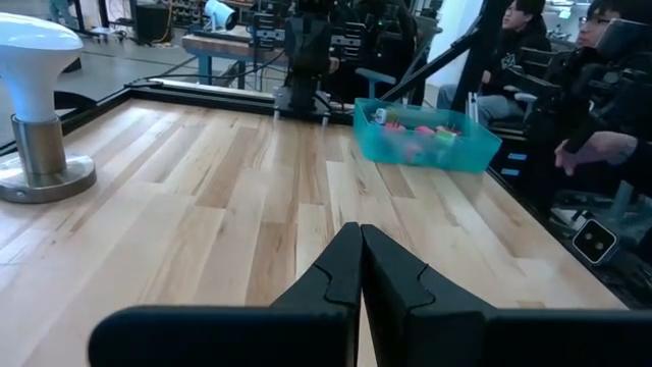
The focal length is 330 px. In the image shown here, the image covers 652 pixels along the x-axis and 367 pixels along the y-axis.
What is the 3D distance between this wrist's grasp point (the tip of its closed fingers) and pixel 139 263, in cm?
29.7

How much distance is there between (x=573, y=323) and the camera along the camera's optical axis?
0.035 meters

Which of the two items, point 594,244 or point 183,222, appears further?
point 594,244

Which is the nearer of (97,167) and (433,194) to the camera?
(97,167)

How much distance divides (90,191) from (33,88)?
130 mm

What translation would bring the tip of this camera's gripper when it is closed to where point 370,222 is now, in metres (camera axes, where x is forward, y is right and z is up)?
(0.333, 0.047, -0.029)

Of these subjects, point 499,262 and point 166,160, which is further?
point 166,160

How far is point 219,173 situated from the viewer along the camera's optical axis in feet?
1.620

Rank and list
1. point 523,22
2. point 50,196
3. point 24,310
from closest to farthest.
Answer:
point 24,310, point 50,196, point 523,22

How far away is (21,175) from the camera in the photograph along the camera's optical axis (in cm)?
38.1

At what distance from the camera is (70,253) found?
32.2 cm

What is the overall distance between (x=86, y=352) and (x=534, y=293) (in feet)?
1.421

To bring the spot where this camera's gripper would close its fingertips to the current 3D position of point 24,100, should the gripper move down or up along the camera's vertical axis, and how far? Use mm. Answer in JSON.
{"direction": "up", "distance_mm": 110}

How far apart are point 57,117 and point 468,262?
0.521m

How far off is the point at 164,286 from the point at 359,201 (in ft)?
0.915

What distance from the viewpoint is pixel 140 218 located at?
1.253ft

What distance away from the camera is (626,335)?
3.5 centimetres

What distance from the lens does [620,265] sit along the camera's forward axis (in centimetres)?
42.9

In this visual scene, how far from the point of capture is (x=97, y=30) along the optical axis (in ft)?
11.662

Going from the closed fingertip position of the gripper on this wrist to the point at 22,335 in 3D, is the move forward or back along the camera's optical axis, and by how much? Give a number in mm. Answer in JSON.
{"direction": "forward", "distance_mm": 137}

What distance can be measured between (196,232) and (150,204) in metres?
0.083

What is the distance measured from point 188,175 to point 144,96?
0.360 metres

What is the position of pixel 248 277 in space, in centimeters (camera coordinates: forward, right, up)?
(32.9, -8.0, -9.1)

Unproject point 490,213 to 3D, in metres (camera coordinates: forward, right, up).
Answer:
(0.519, 0.257, -0.043)

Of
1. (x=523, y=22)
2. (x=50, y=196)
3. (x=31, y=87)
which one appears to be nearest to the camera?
(x=31, y=87)

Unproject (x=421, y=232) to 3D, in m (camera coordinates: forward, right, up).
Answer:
(0.439, 0.124, -0.062)

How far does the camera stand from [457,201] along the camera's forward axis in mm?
536
